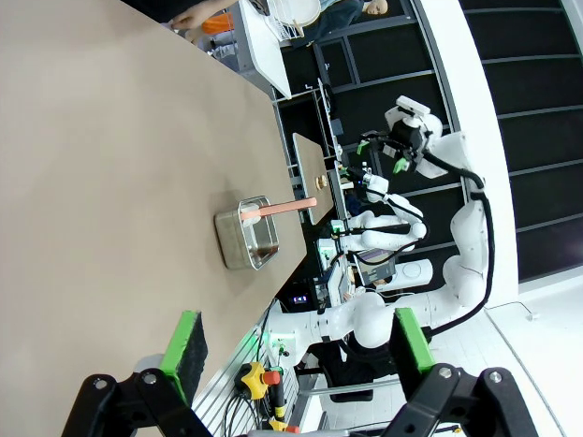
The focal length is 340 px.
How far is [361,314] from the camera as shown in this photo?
0.985 meters

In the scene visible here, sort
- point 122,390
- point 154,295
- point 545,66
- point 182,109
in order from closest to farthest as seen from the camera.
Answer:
point 122,390 < point 154,295 < point 182,109 < point 545,66

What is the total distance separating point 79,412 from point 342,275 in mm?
2388

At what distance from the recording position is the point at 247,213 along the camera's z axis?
60.6cm

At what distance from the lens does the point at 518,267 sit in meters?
3.712

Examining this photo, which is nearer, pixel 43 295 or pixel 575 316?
pixel 43 295

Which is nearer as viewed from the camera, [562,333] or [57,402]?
[57,402]

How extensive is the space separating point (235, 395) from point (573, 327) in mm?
3890

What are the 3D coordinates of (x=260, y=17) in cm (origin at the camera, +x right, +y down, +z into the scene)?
(-13.8, -89.1, 132.2)

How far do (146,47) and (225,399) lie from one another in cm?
76.3

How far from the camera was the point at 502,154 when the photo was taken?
3.469 metres

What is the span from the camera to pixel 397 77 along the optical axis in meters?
3.702

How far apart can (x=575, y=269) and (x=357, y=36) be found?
169.08 inches

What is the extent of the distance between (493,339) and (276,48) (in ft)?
11.740

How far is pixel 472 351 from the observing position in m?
3.104

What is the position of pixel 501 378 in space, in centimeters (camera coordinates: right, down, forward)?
(6.8, 5.2, 8.6)

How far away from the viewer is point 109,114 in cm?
36.4

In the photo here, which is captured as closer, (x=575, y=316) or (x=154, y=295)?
(x=154, y=295)

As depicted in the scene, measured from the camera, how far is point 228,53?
2799mm

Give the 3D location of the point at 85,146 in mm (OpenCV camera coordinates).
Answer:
(-226, -80, 320)

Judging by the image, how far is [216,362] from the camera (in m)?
0.488

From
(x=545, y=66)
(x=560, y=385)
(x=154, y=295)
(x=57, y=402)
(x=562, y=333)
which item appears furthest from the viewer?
(x=545, y=66)

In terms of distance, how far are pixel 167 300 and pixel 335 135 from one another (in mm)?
3846
